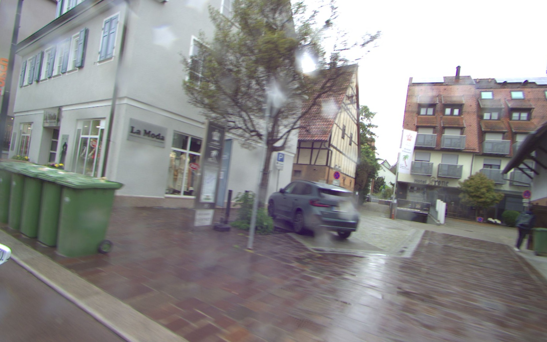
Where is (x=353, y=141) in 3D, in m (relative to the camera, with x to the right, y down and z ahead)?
(7.33, -3.29, 26.14)

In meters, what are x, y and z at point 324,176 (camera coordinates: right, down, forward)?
(3.54, -0.15, 19.91)

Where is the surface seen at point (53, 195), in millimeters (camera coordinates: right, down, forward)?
(-3251, 234, 4128)

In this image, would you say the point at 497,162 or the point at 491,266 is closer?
the point at 491,266

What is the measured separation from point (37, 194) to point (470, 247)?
1371cm

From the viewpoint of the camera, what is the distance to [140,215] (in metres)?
8.59

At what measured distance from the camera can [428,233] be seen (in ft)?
48.0

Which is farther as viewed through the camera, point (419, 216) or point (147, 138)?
point (419, 216)

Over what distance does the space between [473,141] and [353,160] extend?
13225mm

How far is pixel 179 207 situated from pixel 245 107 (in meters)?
4.62

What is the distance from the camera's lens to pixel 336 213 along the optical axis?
810 centimetres

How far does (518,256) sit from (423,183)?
20.8 metres

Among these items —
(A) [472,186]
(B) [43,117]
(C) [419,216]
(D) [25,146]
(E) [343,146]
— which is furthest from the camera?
(C) [419,216]

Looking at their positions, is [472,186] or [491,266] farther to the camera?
[472,186]

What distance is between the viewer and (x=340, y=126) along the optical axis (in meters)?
21.7

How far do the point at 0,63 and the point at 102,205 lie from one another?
21.7 m

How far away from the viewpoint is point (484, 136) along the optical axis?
2930 centimetres

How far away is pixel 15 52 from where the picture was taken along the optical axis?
6.20m

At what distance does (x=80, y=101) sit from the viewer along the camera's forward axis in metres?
9.89

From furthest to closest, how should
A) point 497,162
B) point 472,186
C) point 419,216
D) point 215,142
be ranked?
1. point 419,216
2. point 497,162
3. point 472,186
4. point 215,142

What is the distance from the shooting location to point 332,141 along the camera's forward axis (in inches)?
802

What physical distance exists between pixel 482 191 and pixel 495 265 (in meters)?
21.5

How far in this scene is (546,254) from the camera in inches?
438
